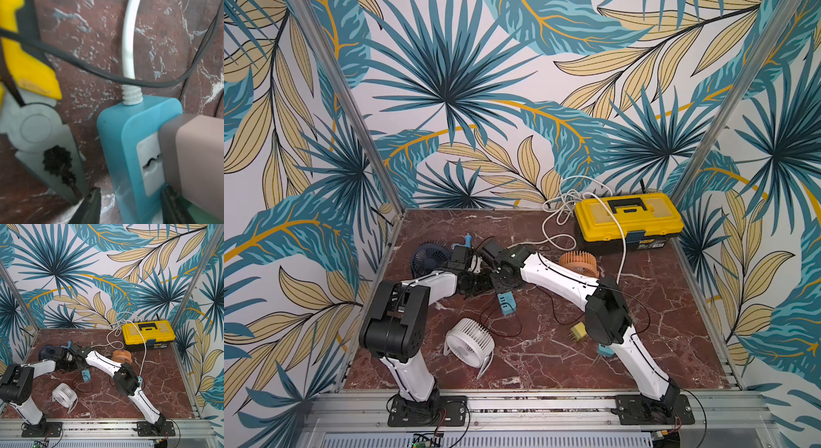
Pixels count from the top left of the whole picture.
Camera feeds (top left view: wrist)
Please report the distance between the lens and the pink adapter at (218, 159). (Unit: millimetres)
70
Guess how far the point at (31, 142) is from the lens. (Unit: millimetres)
73
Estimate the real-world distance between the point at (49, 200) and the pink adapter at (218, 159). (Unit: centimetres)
9.5
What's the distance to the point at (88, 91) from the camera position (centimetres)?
9.6
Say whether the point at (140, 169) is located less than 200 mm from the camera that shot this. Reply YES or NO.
YES.
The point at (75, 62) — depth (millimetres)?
87
